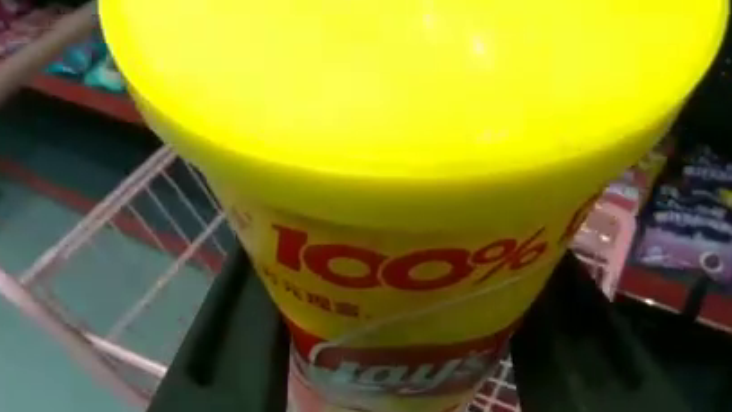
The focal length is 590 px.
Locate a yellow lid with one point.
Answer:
(409, 134)

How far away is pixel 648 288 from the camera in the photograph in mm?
741

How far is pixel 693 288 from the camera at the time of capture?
2.360ft

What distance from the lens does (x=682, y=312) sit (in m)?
0.73

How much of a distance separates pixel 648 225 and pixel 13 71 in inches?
29.87

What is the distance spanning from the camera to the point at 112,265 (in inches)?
64.66

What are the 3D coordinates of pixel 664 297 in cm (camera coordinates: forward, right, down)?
(73.4, 37.6, 11.6)

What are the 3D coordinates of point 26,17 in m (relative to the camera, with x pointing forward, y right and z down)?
(1.450, -0.843, -0.468)

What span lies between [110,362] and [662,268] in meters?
0.64

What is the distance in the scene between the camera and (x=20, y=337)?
1.47m

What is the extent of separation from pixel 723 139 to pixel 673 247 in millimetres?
233

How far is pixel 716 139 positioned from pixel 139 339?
1.16 meters

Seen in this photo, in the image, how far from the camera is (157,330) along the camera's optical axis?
1292 mm

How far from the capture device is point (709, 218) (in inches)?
30.28

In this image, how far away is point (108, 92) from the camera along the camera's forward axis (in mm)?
1172
